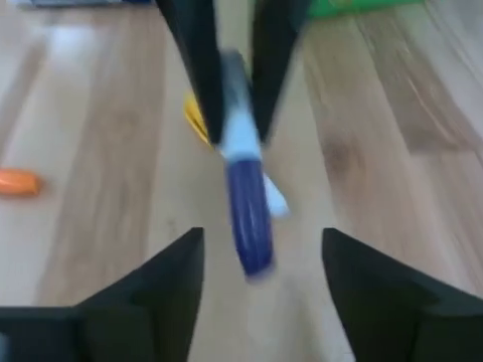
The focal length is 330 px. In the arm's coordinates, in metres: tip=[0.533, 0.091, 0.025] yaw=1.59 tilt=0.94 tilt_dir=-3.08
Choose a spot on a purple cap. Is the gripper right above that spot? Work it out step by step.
Purple cap: at (250, 216)
Spot straight below the gripper: (263, 237)
Offset right in the image ≈ -0.005 m
Offset up in the image ≈ -0.001 m
Image right, in the arm's axes = (cos(yaw), sin(yaw)) = (cos(1.59), sin(1.59)) = (-0.019, 1.000)
Image up, in the arm's axes = (-sin(yaw), cos(yaw)) = (-1.000, -0.019)
Move = offset right * image right + offset up * image up = -0.005 * (-0.019, 1.000) + (-0.001) * (-1.000, -0.019) = (0.001, -0.005) m
Target = tip + move = (0.533, 0.091) + (0.001, -0.005) = (0.534, 0.086) m
Length of the move = sqrt(0.001^2 + (-0.005)^2) = 0.005 m
Lined up (within 0.02 m)? 0.005 < 0.02, so yes
